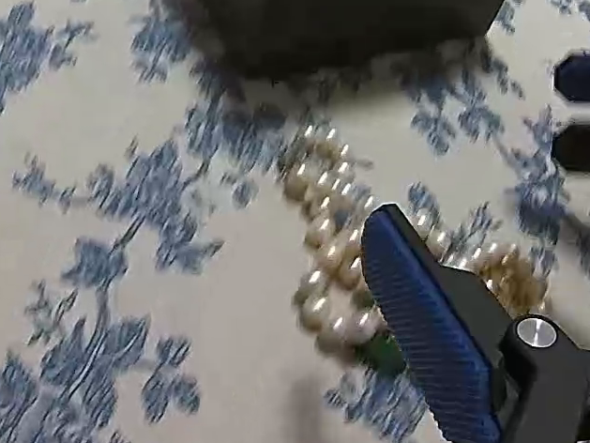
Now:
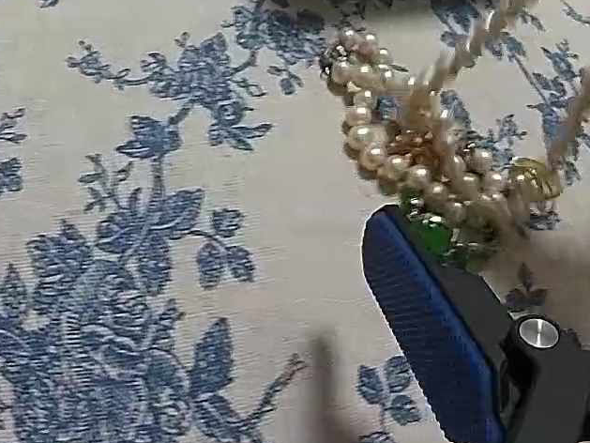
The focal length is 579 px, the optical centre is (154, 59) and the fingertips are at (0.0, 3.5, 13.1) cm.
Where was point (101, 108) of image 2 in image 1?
[47, 230]
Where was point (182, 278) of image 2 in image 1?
[127, 410]
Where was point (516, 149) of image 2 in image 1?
[490, 242]
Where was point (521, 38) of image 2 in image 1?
[501, 110]
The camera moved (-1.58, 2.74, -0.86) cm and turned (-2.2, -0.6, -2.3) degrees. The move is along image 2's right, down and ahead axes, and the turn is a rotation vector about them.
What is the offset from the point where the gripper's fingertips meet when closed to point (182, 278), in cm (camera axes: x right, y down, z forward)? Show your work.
Match in image 1: (127, 410)
Lens distortion: too large to triangulate
Estimated depth ≈ 13.5 cm
Right of the camera ≈ 0.7 cm
Down from the camera ≈ 5.4 cm
Offset = (right, down, depth) − fingertips = (0.7, 5.4, 13.5) − (0.0, 3.5, 13.1) = (0.7, 1.9, 0.4) cm
Would the fingertips close on that exact spot? no
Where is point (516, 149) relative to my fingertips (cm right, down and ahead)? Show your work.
Match in image 1: (490, 242)
Lens distortion: too large to triangulate
Estimated depth ≈ 16.9 cm
Right of the camera ≈ 12.4 cm
Down from the camera ≈ 3.1 cm
Offset = (right, down, depth) − fingertips = (12.4, 3.1, 16.9) − (0.0, 3.5, 13.1) = (12.4, -0.4, 3.8) cm
Would the fingertips close on that exact spot? no
